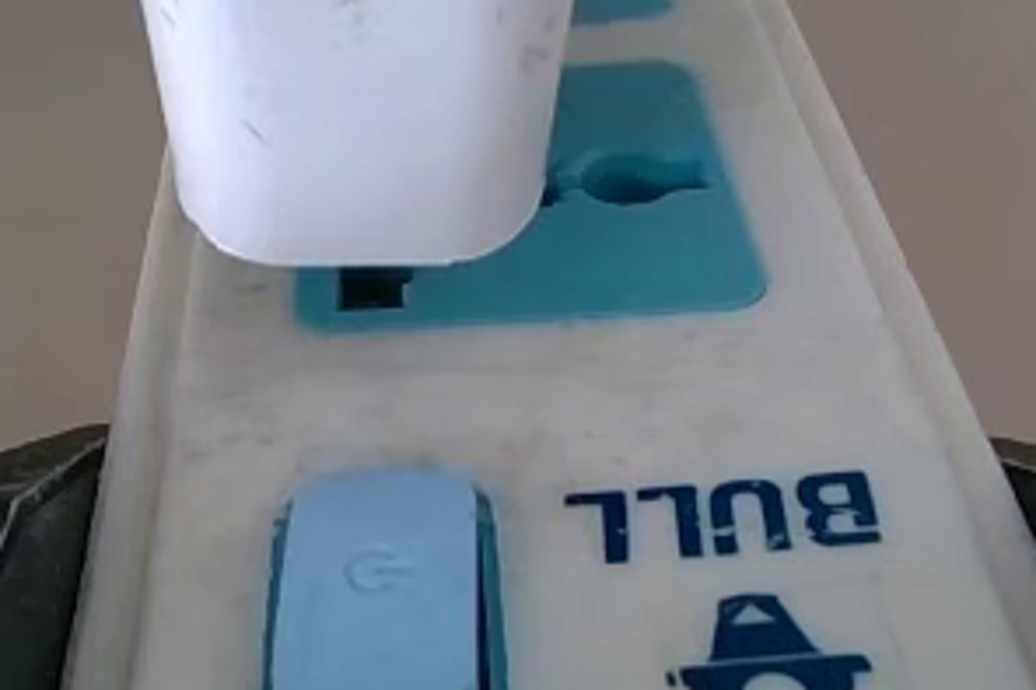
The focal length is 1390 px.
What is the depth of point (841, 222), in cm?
10.3
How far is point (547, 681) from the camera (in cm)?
7.5
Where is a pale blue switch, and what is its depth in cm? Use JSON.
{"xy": [376, 621], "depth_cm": 7.5}
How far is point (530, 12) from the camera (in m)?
0.078
